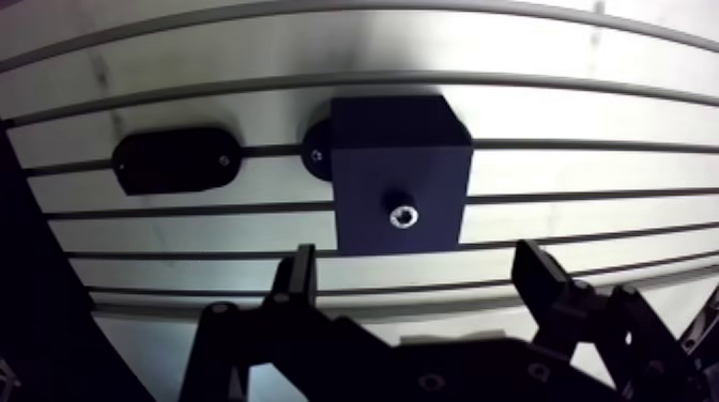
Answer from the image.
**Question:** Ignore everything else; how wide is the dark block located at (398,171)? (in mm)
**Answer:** Approx. 74 mm

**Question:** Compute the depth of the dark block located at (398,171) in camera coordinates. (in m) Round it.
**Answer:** Approx. 0.21 m

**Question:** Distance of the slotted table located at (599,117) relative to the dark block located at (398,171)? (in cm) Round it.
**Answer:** Approx. 18 cm

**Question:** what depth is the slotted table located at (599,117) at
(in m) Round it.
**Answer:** Approx. 0.27 m

